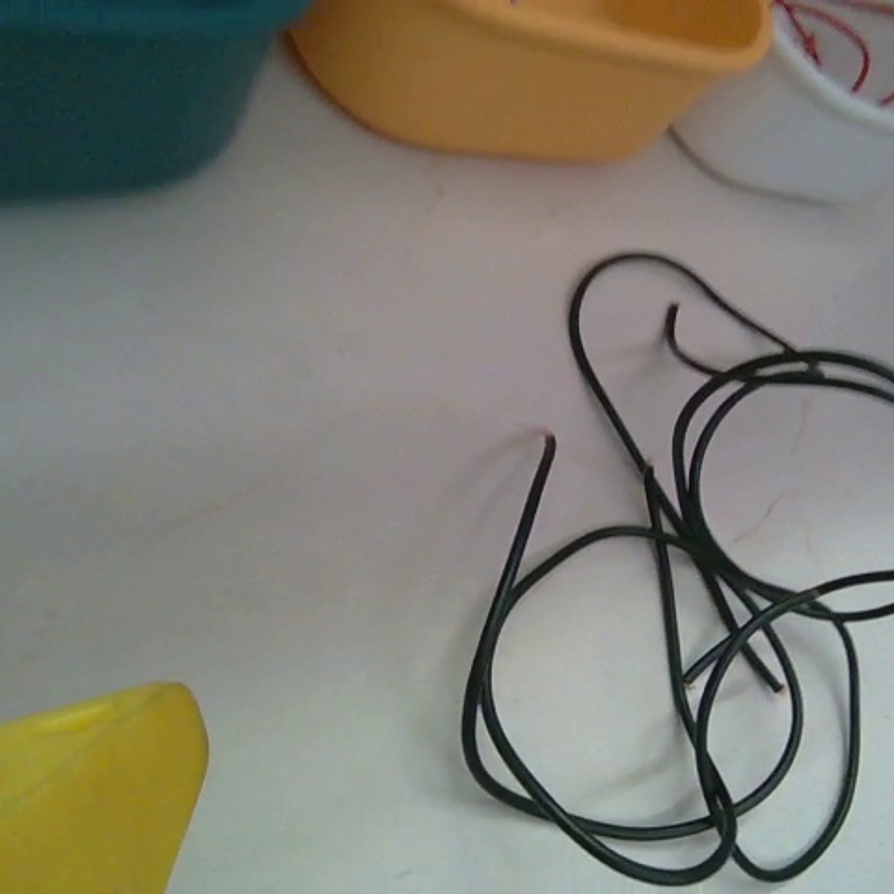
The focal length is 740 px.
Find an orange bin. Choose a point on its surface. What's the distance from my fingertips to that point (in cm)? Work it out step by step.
Where the fingertips would meet: at (568, 718), depth ≈ 9.4 cm
Orange bin: at (537, 79), depth ≈ 20.5 cm
Forward = object depth - fingertip depth = 20.5 - 9.4 = 11.1 cm
Right of the fingertips ≈ -0.7 cm
Down from the fingertips ≈ -13.8 cm
Straight-line distance = sqrt(forward^2 + right^2 + down^2) = sqrt(11.1^2 + (-0.7)^2 + (-13.8)^2) = 17.7 cm
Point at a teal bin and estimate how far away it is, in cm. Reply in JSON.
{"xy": [90, 97], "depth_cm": 13.5}
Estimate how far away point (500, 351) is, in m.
0.22
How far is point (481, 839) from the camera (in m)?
0.16
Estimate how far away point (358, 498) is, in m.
0.18
